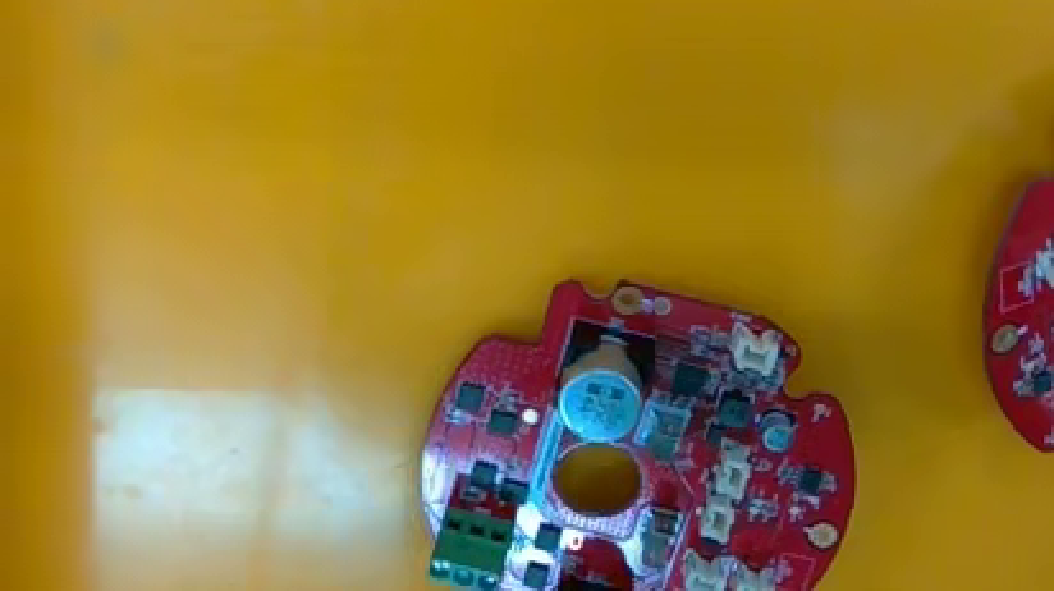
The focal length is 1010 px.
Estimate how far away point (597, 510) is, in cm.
21.8
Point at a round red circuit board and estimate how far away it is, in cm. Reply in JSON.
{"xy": [638, 466], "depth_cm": 21.5}
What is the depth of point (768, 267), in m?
0.209
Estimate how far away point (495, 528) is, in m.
0.215
